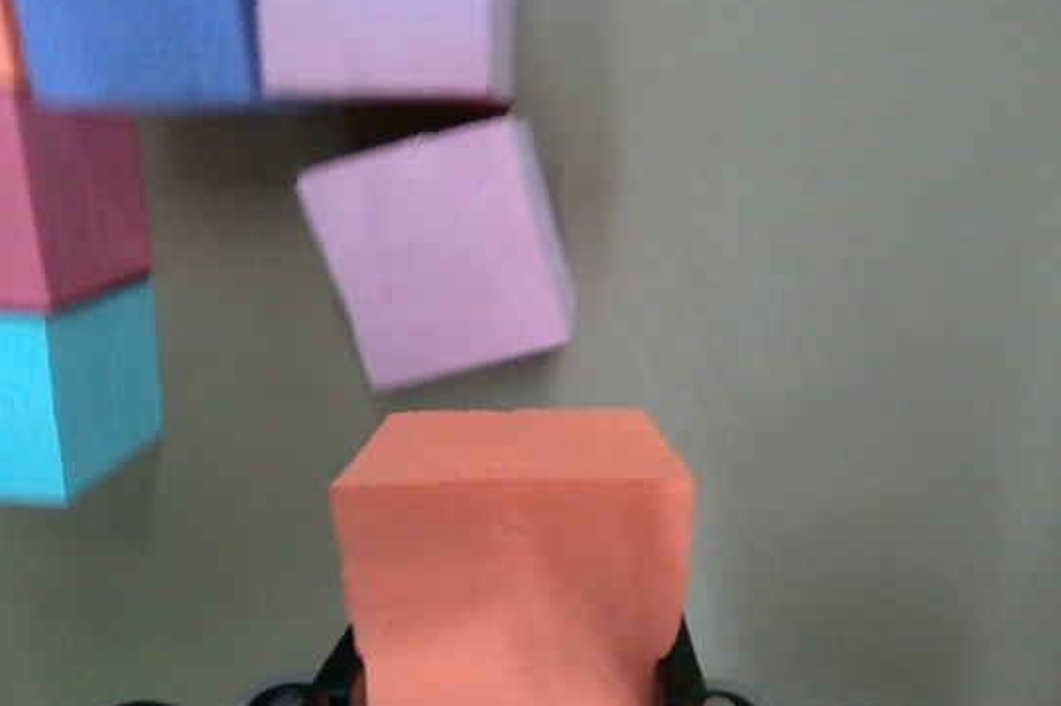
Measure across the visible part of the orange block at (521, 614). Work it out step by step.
Real span ≈ 5.4 cm
Edges: (353, 623), (682, 606)
Apparent span = √((682 − 353)² + (623 − 606)²) = 329 px
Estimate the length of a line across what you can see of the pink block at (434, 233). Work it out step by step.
Real span ≈ 6.3 cm
Edges: (408, 141), (471, 366)
Apparent span = √((471 − 408)² + (366 − 141)²) = 234 px
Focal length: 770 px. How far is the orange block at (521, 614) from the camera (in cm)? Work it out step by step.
Distance = focal length × real span / apparent span = 770 × 5.4 / 329 = 12.6 cm
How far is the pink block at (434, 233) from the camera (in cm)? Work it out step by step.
Distance = focal length × real span / apparent span = 770 × 6.3 / 234 = 20.7 cm
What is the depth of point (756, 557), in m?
0.299
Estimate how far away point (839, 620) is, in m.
0.306
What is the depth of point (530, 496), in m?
0.120
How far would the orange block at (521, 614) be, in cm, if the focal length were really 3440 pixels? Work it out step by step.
Distance = focal length × real span / apparent span = 3440 × 5.4 / 329 = 56.5 cm
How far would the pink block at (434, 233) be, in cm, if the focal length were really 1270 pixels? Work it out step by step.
Distance = focal length × real span / apparent span = 1270 × 6.3 / 234 = 34.2 cm
